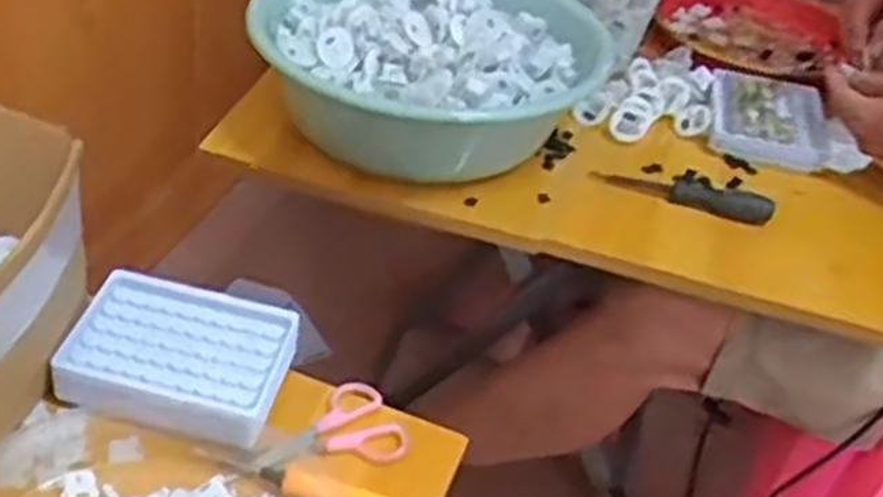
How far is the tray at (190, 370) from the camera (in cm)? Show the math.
Endpoints: (70, 330), (282, 385)
Real size ≈ 13.8 cm
Size in the image = √((282 − 70)² + (385 − 330)²) = 219 px
Focal length ≈ 990 px
Distance = focal length × real size ÷ size in the image = 990 × 13.8 ÷ 219 = 62.4 cm
